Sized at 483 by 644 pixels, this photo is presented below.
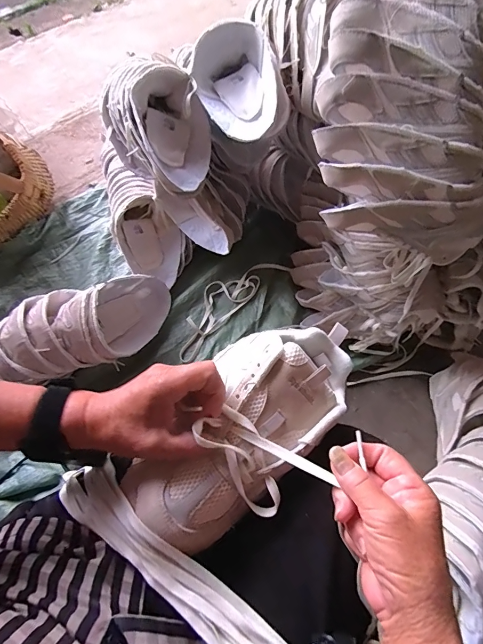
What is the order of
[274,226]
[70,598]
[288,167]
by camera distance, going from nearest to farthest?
1. [70,598]
2. [288,167]
3. [274,226]

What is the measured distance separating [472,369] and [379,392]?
0.181 meters

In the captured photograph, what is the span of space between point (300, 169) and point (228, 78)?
274 mm

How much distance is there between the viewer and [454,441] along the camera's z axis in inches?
26.15

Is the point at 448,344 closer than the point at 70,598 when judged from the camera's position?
No

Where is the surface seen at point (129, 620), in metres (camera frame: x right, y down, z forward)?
(-0.083, 0.221, 0.269)

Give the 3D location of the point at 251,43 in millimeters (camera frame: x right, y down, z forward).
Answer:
(18, -520, 678)

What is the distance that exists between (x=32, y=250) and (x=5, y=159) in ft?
0.956

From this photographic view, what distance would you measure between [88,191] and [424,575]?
1.179 m

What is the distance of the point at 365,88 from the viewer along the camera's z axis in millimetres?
474

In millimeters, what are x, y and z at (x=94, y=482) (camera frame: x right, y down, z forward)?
(-142, 155, 349)

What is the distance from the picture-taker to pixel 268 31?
2.334 ft

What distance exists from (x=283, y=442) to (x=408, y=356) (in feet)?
1.915

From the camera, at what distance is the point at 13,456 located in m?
0.618

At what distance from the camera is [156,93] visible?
675 millimetres

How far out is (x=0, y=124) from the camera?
1.031m

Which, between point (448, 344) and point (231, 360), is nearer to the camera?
point (231, 360)

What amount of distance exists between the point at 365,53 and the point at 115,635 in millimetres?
650

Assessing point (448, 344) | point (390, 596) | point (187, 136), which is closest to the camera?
point (390, 596)

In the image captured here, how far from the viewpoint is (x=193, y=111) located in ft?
2.219

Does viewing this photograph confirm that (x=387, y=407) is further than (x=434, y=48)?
Yes

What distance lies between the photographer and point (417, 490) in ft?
0.872

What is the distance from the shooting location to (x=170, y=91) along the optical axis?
2.298 feet
